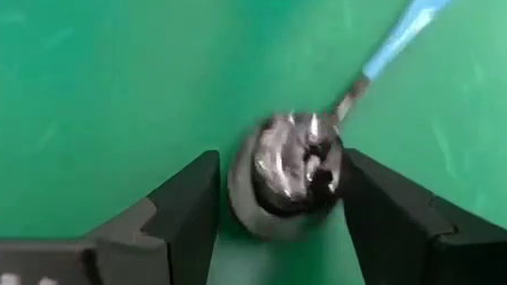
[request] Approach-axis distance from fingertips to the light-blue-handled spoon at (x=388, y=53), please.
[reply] 5.2cm.
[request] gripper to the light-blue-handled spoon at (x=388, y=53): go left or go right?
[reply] Right.
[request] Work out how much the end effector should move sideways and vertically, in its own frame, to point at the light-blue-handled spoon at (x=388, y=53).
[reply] Right 5.0cm, up 2.3cm.
